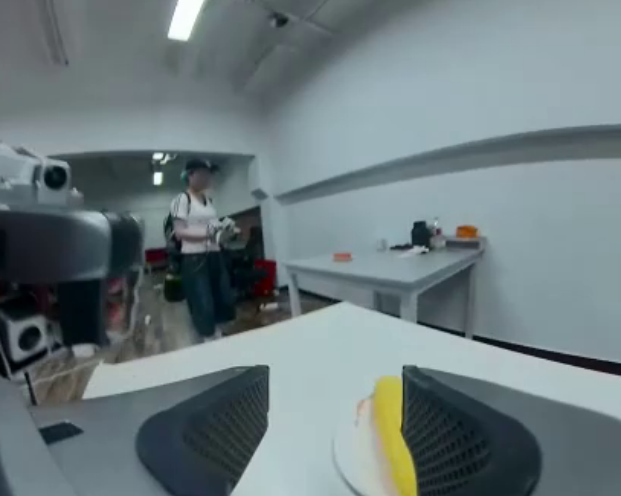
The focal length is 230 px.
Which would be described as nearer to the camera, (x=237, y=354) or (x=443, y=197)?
(x=237, y=354)

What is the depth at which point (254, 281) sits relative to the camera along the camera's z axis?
284.2 centimetres

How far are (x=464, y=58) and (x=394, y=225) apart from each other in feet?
4.679

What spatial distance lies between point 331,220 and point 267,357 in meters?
2.302

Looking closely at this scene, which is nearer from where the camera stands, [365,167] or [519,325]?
[519,325]

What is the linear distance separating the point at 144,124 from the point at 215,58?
123.5 centimetres

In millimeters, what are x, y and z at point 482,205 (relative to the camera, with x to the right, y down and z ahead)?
(1190, -303, 1344)

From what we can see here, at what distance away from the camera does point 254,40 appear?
2.214m

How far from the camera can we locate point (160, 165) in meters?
4.904

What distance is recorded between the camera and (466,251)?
1354mm

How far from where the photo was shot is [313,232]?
291.6 cm

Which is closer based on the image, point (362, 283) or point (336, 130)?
point (362, 283)

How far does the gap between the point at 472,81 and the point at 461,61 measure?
181mm

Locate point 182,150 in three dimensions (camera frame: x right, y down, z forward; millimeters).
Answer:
(-1635, -1233, 2637)

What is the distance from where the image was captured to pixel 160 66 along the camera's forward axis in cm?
233.1

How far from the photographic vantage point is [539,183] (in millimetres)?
1021

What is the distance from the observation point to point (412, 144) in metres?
1.608

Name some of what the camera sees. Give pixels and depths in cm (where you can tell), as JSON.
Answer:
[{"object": "cob", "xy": [389, 443]}, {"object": "person", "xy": [200, 244], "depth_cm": 161.1}]
